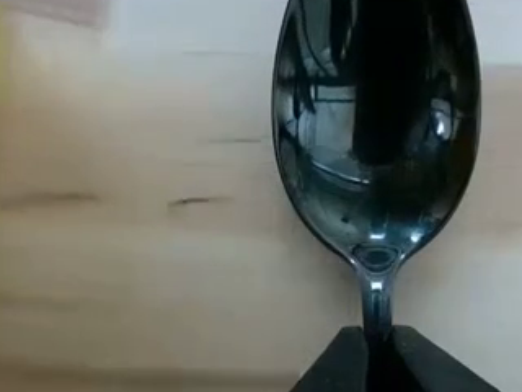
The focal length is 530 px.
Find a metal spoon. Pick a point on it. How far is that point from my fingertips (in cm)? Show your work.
Where the fingertips would meet: at (387, 355), depth ≈ 10.9 cm
Metal spoon: at (377, 71), depth ≈ 10.2 cm
Ahead = object depth - fingertip depth = 10.2 - 10.9 = -0.7 cm
Right of the fingertips ≈ -0.3 cm
Down from the fingertips ≈ -5.6 cm
Total distance = √(ahead² + right² + down²) = √((-0.7)² + (-0.3)² + (-5.6)²) = 5.7 cm
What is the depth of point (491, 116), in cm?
12.3
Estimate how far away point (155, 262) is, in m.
0.12
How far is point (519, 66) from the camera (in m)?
0.12
